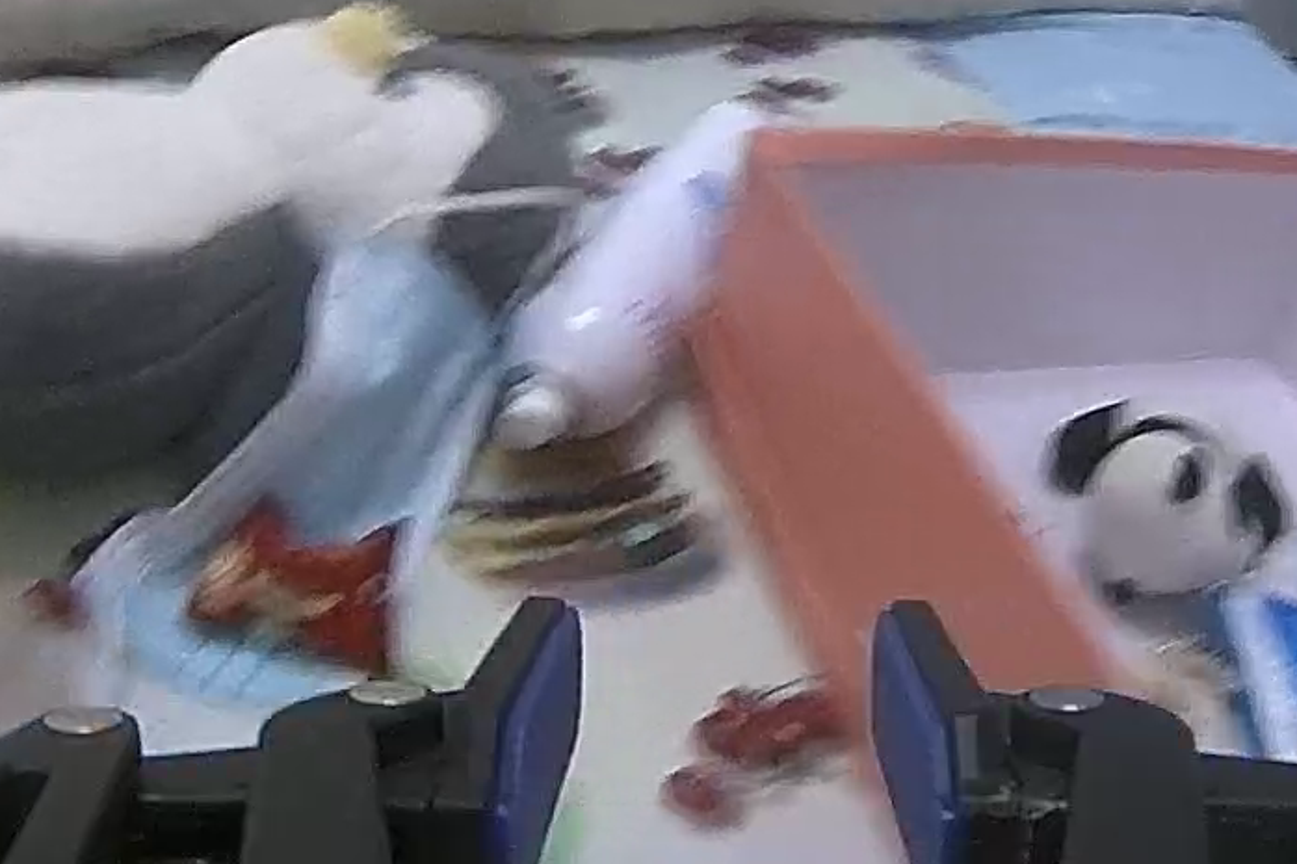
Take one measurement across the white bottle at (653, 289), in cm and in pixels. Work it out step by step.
Actual size ~ 5.1 cm
Edges: (576, 251), (695, 311)
Size in pixels = sqrt((695 - 576)**2 + (311 - 251)**2) = 133 px
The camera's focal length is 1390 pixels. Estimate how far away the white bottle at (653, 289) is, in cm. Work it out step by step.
Depth = focal length * actual size / size in pixels = 1390 * 5.1 / 133 = 53.3 cm
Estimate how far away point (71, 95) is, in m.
0.441
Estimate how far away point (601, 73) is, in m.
0.762
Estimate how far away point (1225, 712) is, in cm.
44.8
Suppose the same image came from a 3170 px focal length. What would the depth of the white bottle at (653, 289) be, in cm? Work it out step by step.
Depth = focal length * actual size / size in pixels = 3170 * 5.1 / 133 = 121.6 cm
